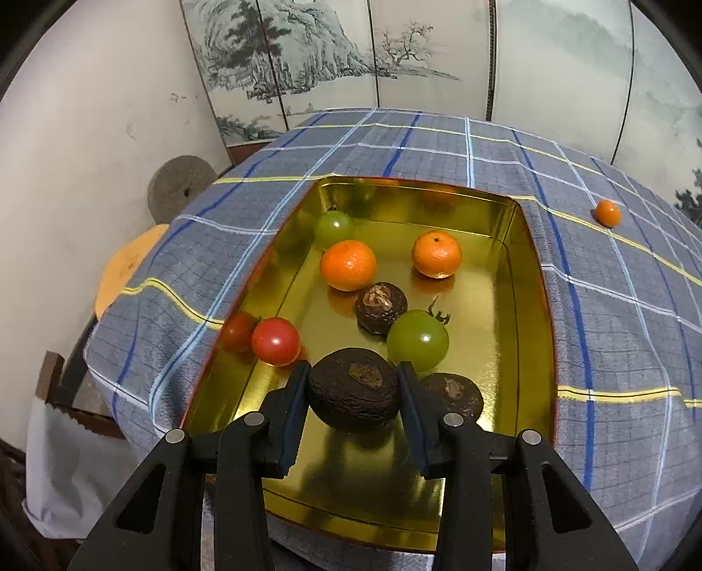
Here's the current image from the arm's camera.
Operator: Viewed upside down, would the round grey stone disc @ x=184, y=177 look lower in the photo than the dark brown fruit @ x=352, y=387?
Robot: yes
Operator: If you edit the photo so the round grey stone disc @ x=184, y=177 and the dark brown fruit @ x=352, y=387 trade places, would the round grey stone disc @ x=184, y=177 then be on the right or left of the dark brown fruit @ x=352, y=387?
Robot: right
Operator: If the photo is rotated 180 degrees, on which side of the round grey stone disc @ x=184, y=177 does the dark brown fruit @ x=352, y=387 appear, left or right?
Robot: left
